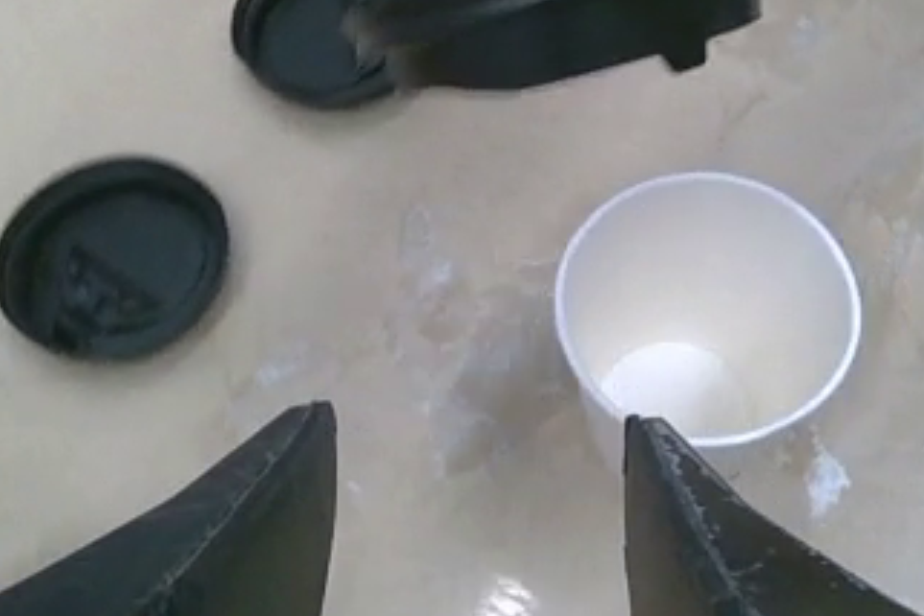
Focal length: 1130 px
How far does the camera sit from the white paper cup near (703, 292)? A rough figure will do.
389 millimeters.
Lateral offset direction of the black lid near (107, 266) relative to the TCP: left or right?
Left.
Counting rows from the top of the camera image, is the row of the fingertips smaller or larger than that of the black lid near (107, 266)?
Larger.
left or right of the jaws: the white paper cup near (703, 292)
Right.
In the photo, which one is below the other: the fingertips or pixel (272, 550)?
Pixel (272, 550).
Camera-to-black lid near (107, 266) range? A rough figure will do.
452 millimeters.
